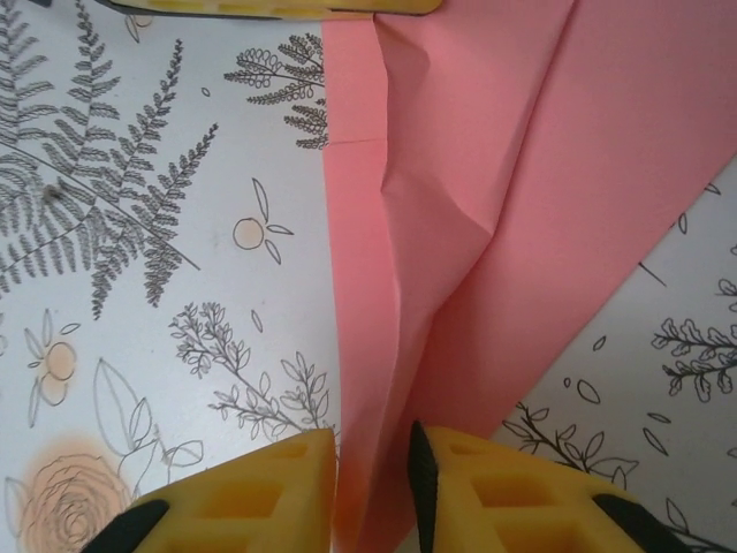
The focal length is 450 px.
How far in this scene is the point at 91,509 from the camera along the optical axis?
0.385ft

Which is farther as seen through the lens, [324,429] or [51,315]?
[51,315]

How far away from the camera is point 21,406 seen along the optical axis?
5.00 inches

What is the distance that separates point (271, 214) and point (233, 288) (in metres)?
0.020

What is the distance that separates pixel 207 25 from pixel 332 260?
0.074m

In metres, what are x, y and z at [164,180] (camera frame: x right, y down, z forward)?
(-0.055, -0.026, 0.119)

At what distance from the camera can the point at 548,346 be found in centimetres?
9.0

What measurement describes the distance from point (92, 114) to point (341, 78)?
0.250ft

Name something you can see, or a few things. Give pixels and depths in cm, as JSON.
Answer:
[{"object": "paper", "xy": [484, 173], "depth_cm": 9.6}]

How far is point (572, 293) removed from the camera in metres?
0.090

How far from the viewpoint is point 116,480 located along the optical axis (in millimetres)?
116

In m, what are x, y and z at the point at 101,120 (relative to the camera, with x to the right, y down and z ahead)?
(-0.077, -0.044, 0.127)

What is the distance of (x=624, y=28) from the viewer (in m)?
0.090

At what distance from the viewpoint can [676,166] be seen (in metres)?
0.086

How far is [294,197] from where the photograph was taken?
0.108 metres

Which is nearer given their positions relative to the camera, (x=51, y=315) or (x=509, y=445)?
(x=509, y=445)

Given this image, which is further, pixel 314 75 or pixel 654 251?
pixel 314 75
